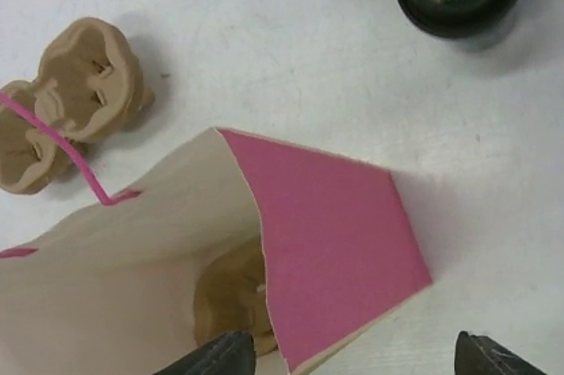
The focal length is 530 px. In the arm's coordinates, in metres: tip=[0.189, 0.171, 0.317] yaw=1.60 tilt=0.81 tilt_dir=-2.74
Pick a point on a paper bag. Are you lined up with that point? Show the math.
Paper bag: pixel (39, 334)
Where the gripper would land, going straight down: (484, 233)
Error right in the picture ~ -0.255 m
Error up in the picture ~ -0.059 m
Picture right, in the arm's axes = (cos(yaw), sin(yaw)) = (cos(1.60), sin(1.60)) = (-0.029, 1.000)
Picture up, in the arm's axes = (-sin(yaw), cos(yaw)) = (-1.000, -0.029)
Move = error right * picture right + error up * picture up = -0.255 * (-0.029, 1.000) + (-0.059) * (-1.000, -0.029) = (0.066, -0.253) m
New position = tip + move = (0.189, 0.171) + (0.066, -0.253) = (0.255, -0.082) m
Length of the move = sqrt(0.066**2 + (-0.253)**2) = 0.261 m
Lined up (within 0.02 m)? 0.261 >= 0.02, so no
